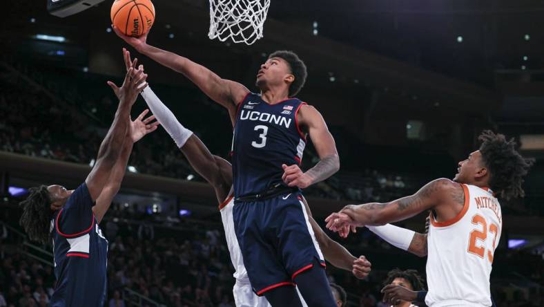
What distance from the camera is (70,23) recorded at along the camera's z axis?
161 feet

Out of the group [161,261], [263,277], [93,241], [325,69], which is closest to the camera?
[263,277]

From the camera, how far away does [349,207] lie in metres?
8.62

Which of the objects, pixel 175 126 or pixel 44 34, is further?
pixel 44 34

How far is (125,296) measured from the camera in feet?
96.6

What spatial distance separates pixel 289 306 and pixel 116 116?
3.39 meters

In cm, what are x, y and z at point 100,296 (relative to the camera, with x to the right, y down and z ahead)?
(-122, 102, 1039)

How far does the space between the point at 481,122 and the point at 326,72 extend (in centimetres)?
997

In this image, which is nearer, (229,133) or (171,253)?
(171,253)

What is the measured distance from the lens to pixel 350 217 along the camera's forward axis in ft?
27.9

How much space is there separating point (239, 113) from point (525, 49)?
50.7 metres

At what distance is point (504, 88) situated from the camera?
186ft

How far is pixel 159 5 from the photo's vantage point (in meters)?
41.0

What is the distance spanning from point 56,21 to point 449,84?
14.5 m

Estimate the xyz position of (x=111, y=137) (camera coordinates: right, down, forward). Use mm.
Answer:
(-1202, -116, 10914)

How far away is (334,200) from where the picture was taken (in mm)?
50375

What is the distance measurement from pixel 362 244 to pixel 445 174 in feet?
43.6

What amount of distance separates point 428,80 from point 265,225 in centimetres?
4489

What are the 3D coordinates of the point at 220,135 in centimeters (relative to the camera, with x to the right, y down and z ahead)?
(-198, -70, 5603)

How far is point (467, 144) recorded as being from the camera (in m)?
60.3

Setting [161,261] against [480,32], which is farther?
[480,32]

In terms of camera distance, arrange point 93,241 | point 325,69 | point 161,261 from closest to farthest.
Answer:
point 93,241 < point 161,261 < point 325,69

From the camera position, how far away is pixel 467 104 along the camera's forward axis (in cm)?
5534
